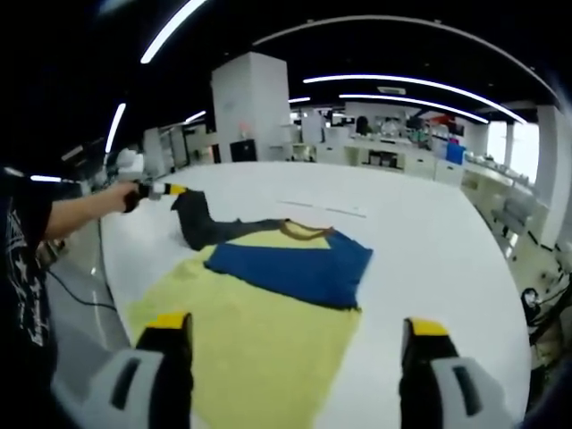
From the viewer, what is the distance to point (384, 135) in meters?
4.600

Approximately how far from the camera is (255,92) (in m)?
2.296

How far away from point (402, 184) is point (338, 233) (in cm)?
54.5

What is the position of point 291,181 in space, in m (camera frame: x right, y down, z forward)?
(-0.013, -0.217, 0.814)

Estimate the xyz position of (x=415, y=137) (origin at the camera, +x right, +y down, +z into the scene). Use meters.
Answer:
(3.596, -2.797, 4.249)

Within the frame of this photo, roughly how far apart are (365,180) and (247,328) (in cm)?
77.2

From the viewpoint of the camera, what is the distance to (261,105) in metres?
2.478

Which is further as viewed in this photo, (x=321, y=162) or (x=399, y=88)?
(x=399, y=88)

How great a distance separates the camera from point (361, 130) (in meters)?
4.612

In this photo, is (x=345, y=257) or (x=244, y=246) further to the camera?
(x=244, y=246)

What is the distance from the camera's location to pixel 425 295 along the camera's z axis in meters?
0.245

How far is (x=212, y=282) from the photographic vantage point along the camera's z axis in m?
0.311

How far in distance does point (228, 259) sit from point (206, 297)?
98 mm

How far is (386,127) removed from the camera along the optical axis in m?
4.560

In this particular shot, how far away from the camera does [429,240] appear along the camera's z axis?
369 mm

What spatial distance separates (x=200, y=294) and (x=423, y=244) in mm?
475

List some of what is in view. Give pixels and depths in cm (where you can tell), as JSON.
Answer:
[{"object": "white table", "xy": [429, 232], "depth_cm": 39.7}, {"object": "blue band", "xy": [290, 268]}, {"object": "shirt", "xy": [268, 304], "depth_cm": 27.0}, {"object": "brownish collar", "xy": [304, 233], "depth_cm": 43.2}]

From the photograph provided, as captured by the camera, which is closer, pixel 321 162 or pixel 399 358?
pixel 399 358
